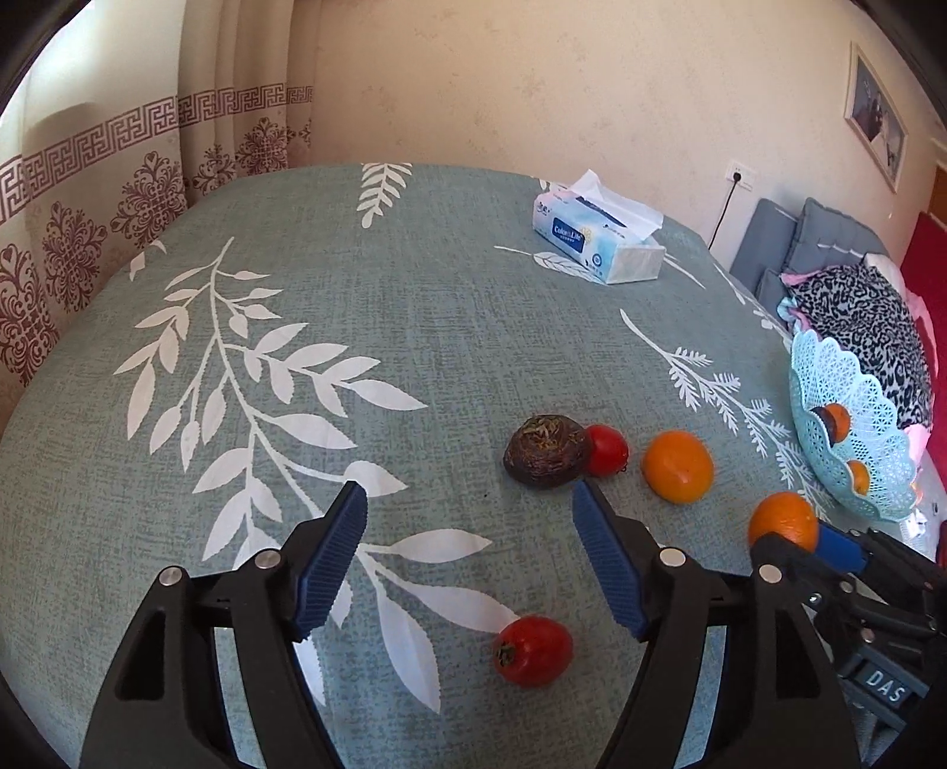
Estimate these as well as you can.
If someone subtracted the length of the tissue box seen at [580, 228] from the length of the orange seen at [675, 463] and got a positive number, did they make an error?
Yes
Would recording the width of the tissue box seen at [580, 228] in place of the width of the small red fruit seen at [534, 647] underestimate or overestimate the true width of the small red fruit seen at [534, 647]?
Overestimate
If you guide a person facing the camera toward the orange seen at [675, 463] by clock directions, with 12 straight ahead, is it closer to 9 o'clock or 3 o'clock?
9 o'clock
